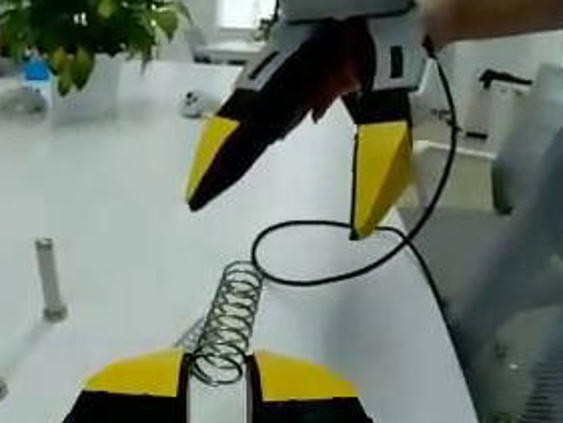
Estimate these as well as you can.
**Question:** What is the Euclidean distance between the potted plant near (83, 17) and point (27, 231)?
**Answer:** Roughly 0.459 metres in a straight line.

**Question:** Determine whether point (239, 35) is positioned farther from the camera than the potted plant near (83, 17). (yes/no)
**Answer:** Yes

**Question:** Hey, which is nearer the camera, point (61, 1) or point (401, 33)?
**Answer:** Point (401, 33) sits closer.

